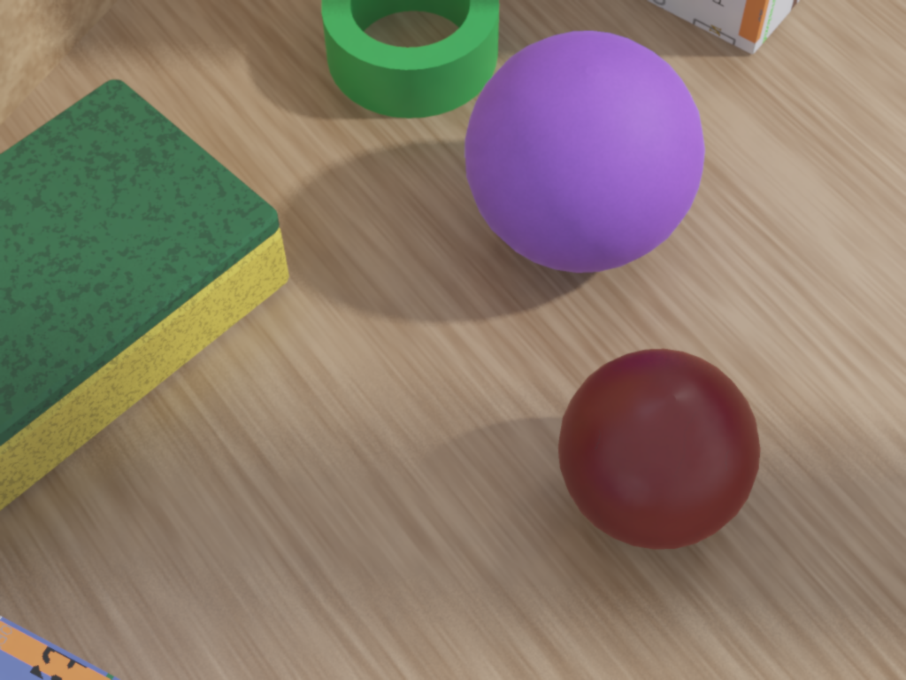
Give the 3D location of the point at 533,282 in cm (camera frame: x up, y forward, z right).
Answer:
(1.4, 35.6, 2.0)

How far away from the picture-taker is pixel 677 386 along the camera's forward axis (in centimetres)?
29.1

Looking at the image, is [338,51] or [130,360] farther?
[338,51]

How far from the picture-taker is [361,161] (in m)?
0.38

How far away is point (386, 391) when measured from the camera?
0.34m

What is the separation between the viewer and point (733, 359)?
34.4 centimetres

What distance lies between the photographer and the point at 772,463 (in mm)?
329

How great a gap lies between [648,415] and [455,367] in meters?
0.07

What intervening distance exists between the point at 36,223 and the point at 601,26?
166 mm

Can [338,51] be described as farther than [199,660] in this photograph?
Yes

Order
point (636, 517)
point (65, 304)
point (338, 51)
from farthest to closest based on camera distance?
point (338, 51) → point (65, 304) → point (636, 517)

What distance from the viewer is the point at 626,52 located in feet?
1.06

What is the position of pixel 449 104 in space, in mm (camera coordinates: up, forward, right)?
(63, 383, -1)

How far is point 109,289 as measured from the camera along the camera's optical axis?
322mm

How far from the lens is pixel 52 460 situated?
32.5cm

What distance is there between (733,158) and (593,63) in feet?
0.24
